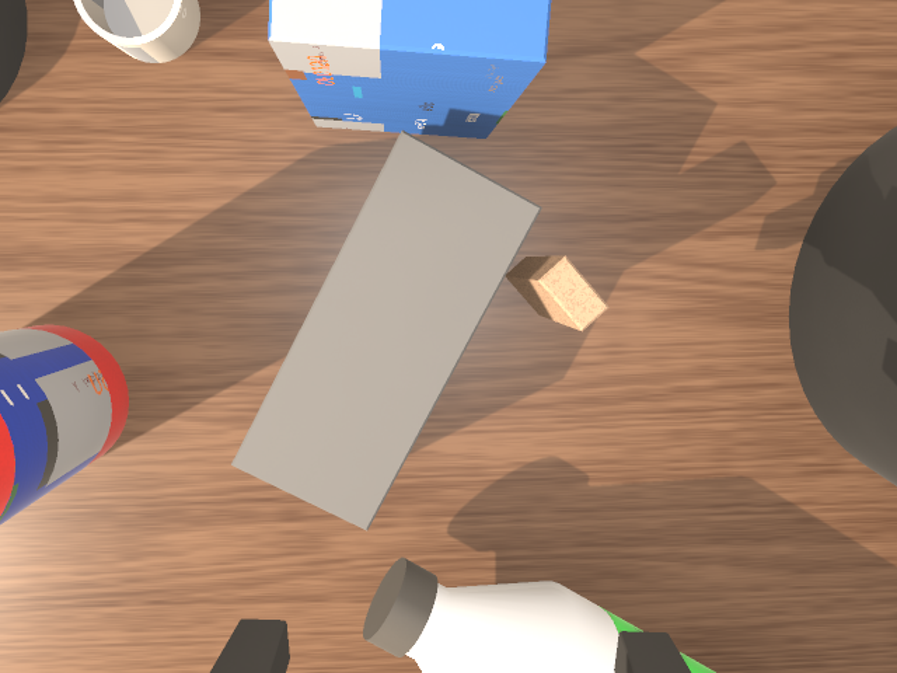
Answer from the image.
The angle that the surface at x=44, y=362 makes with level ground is 90 deg.
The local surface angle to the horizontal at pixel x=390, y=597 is 88 deg.
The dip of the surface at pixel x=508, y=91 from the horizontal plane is 90 deg.
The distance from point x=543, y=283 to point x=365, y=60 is 3.1 inches.
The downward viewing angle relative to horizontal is 81 deg.
